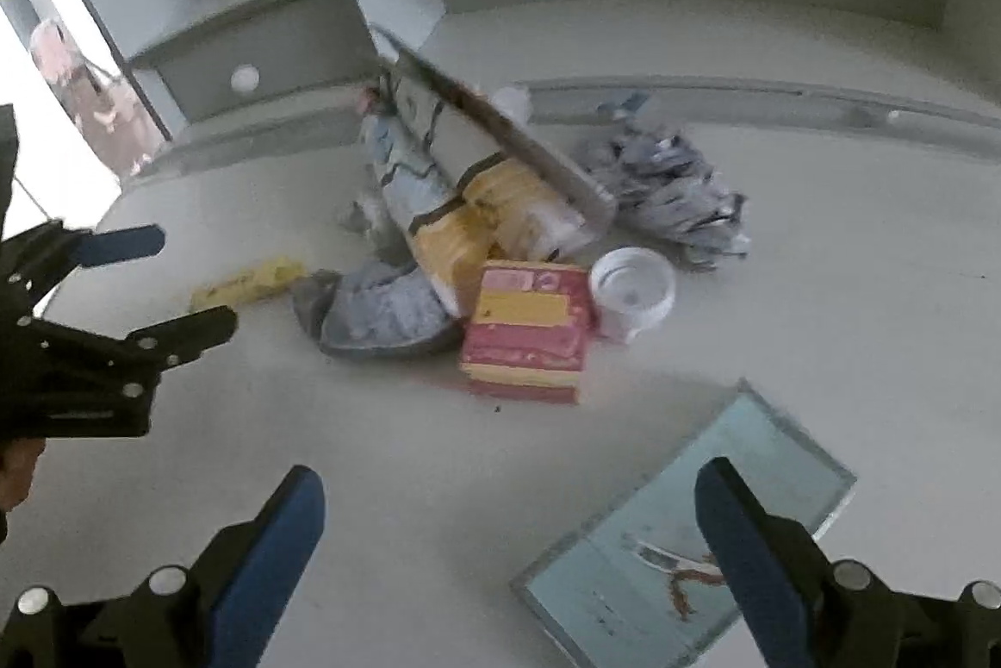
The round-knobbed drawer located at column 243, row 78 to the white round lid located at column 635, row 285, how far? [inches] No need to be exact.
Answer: It's about 14 inches.
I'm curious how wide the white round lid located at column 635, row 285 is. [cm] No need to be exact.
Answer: About 3 centimetres.
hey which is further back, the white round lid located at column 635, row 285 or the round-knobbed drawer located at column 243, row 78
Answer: My answer is the round-knobbed drawer.
